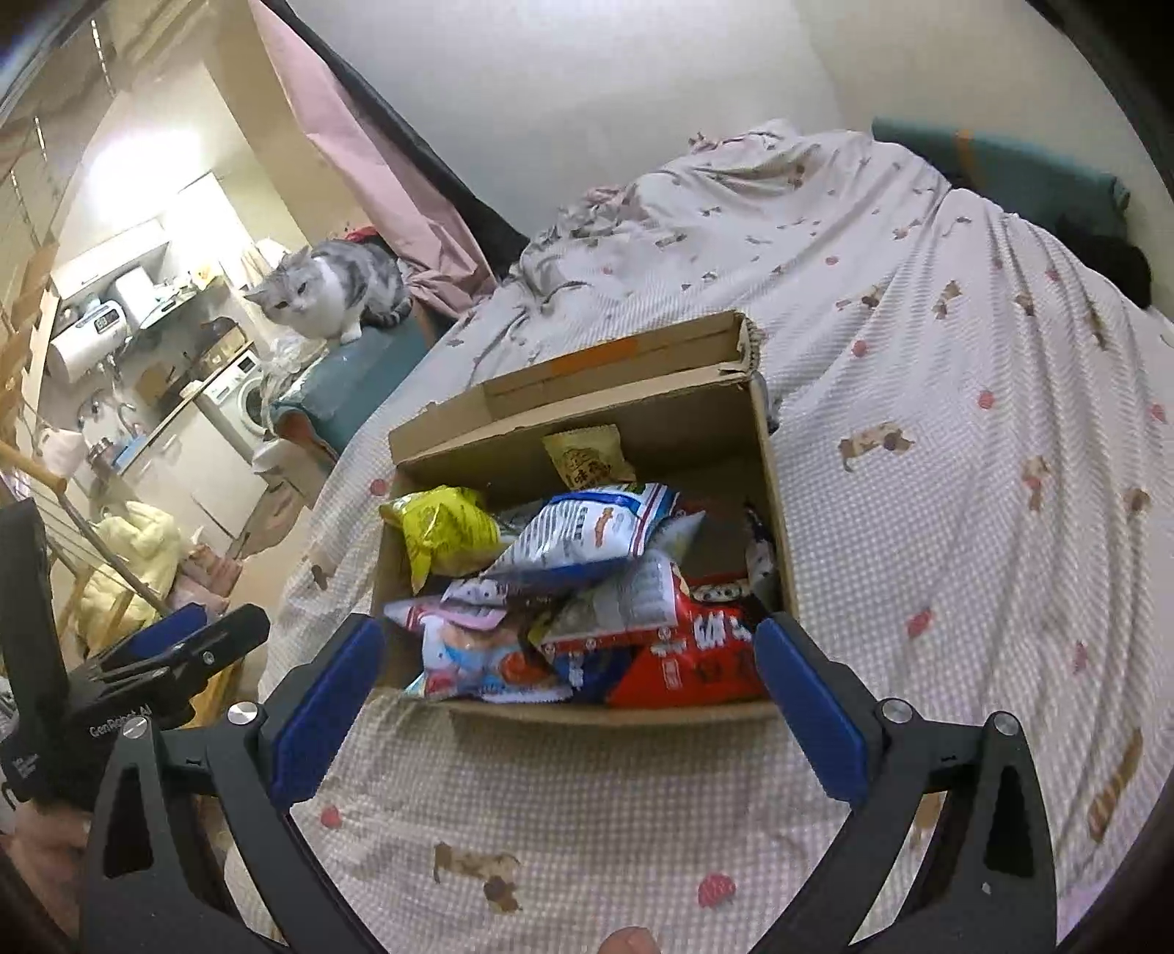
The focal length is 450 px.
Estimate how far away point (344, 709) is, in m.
0.082
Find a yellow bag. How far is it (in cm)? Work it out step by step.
Pixel: (441, 533)
Endpoints: (425, 490), (463, 577)
Size in the image = sqrt((463 - 425)**2 + (577 - 490)**2) = 95 px
Real size ~ 6.6 cm
Depth = focal length * real size / size in the image = 450 * 6.6 / 95 = 31.3 cm
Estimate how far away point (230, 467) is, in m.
2.129
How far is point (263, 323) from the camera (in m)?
2.367
